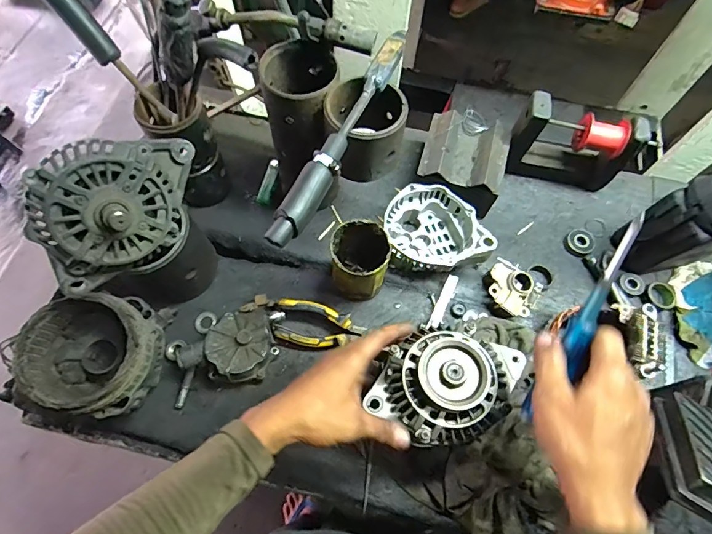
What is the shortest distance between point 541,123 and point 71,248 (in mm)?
584

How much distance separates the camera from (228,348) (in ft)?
1.689

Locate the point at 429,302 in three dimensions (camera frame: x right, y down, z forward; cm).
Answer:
(10.6, 5.1, 59.6)

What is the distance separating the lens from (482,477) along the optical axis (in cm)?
45.7

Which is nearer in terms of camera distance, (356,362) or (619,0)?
(356,362)

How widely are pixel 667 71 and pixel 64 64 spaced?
105.37 inches

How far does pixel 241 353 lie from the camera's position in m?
0.514

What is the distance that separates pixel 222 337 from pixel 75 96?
7.442 feet

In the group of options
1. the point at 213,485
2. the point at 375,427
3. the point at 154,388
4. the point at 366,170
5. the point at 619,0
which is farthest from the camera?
the point at 619,0

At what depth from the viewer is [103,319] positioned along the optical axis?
529 millimetres

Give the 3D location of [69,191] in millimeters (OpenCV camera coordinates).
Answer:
(-271, -72, 390)

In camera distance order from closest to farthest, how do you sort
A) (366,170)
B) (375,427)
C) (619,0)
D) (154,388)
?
(375,427) < (366,170) < (154,388) < (619,0)

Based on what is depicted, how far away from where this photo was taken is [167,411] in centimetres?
53.6

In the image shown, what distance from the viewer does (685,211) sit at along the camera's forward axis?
51.1cm

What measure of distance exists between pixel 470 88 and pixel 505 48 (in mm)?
1512

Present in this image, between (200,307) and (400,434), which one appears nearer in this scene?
(400,434)

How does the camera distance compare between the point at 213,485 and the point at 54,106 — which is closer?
the point at 213,485

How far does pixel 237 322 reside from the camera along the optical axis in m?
0.531

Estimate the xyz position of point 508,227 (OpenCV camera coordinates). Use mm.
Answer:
(239, -62, 647)

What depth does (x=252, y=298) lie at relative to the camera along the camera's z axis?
593mm

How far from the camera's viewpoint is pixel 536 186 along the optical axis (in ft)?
2.231

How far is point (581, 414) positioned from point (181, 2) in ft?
1.547

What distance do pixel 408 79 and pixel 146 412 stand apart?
102.2cm
